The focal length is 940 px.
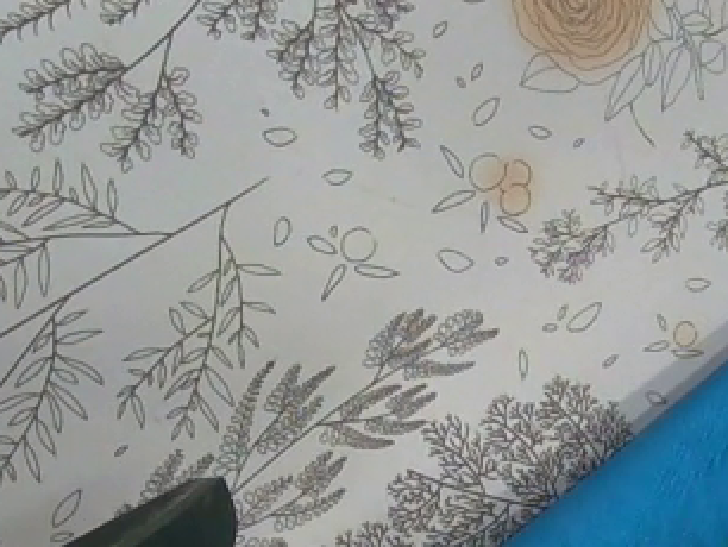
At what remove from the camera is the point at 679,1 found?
0.798 ft

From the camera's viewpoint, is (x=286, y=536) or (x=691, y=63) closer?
(x=286, y=536)

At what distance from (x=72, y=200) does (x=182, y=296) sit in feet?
0.094

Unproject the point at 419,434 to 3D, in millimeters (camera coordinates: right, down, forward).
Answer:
(14, 39, 226)

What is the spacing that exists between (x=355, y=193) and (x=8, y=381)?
0.084 m

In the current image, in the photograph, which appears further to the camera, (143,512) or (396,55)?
(396,55)

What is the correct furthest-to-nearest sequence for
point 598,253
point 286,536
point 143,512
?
point 598,253 > point 286,536 > point 143,512

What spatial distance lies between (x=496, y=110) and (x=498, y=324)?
0.170 feet

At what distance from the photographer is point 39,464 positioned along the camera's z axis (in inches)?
8.00

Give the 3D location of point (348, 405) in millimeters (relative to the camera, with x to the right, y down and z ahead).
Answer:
(-3, 31, 221)

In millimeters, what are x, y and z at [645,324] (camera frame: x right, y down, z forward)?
(75, 13, 243)

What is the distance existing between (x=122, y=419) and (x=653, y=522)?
5.05 inches

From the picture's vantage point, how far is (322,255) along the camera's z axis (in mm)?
219

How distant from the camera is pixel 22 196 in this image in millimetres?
202

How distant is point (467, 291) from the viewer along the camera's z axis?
228 millimetres

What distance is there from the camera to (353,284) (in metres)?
0.221

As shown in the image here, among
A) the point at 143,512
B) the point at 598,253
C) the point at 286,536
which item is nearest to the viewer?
the point at 143,512

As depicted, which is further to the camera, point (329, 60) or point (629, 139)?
point (629, 139)

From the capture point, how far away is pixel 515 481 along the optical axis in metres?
0.233

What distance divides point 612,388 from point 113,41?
5.63 inches

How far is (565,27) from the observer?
234mm

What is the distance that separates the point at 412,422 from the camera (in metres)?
0.225

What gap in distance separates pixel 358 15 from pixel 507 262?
0.218 feet
